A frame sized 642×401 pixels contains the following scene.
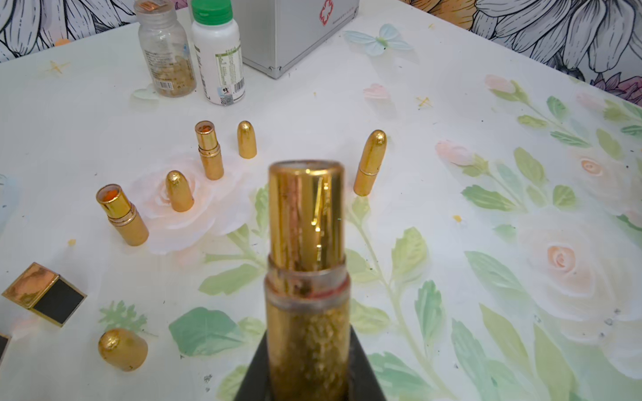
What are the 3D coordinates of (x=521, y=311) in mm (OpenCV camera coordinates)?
(166, 85, 262)

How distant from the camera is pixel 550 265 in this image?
11.41 inches

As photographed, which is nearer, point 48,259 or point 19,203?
point 48,259

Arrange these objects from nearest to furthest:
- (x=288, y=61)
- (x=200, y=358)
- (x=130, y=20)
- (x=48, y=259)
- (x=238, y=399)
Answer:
(x=238, y=399) → (x=200, y=358) → (x=48, y=259) → (x=288, y=61) → (x=130, y=20)

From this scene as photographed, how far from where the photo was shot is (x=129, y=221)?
0.233 meters

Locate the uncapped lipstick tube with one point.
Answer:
(306, 266)

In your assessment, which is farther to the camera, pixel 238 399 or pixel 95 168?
pixel 95 168

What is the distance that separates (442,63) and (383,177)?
0.271m

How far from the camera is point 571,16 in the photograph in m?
0.499

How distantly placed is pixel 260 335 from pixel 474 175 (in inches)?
10.85

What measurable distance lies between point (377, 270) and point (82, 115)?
1.199 feet

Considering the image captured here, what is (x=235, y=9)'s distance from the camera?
0.360m

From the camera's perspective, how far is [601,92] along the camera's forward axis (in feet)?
1.549

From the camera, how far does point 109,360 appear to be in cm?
18.6

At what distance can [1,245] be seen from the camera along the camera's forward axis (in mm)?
243

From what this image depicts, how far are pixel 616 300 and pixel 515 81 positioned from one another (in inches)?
12.71

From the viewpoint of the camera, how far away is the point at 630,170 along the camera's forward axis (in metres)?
0.376

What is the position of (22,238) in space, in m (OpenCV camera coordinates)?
(-0.254, 0.030, 0.249)
